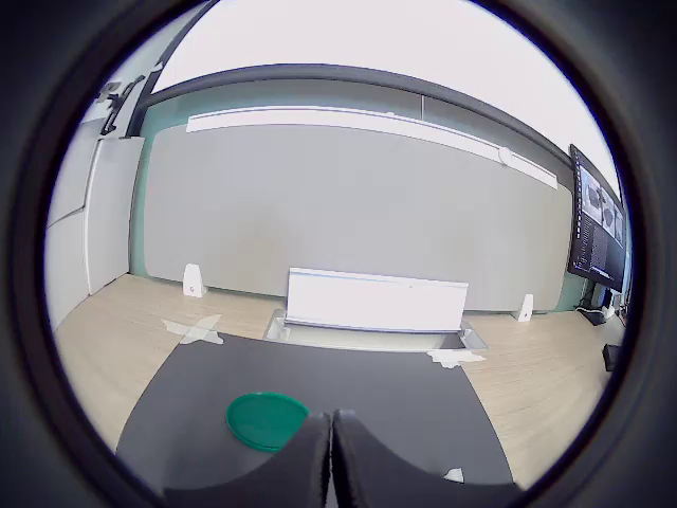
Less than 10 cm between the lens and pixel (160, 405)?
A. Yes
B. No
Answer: B
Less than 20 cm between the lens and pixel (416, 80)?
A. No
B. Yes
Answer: A
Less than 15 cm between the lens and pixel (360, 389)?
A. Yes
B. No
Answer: B
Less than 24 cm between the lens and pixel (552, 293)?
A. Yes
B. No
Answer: B
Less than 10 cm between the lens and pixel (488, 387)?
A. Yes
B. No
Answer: B
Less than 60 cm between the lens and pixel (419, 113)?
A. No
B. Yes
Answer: B
